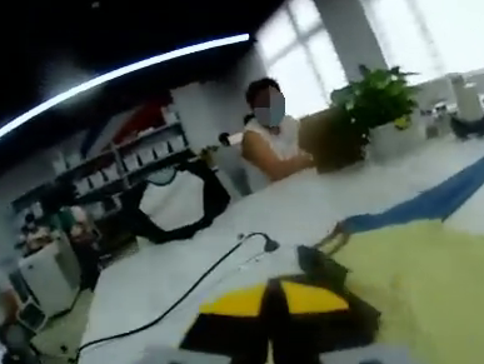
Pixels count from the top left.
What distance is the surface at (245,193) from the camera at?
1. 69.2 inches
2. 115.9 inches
1. 69.2 inches
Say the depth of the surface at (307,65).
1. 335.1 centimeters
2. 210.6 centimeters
1. 335.1 centimeters
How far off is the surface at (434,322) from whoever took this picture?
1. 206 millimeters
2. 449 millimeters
1. 206 millimeters
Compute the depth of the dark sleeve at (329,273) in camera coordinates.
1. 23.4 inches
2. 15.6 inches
2. 15.6 inches
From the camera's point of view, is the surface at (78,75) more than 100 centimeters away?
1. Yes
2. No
1. Yes
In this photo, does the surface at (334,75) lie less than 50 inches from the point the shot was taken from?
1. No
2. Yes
1. No
